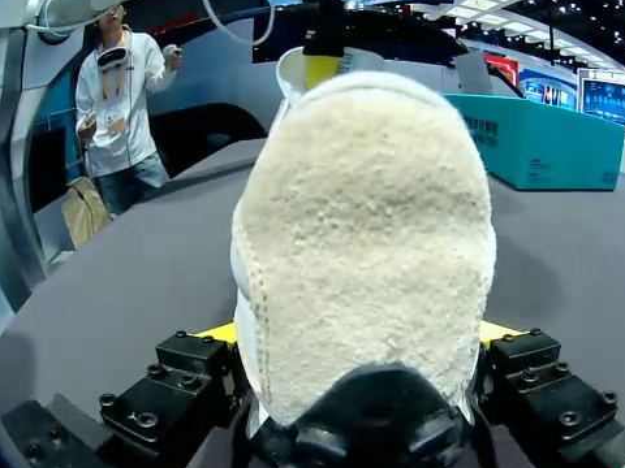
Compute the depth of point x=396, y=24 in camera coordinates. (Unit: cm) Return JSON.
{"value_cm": 199.2}
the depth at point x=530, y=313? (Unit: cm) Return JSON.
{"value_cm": 13.1}
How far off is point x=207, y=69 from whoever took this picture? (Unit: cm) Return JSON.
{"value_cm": 220.9}
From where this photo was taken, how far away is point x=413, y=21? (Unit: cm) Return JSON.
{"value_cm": 196.3}
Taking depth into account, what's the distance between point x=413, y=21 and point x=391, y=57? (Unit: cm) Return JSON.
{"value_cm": 50.4}
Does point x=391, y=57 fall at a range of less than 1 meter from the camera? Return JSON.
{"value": false}
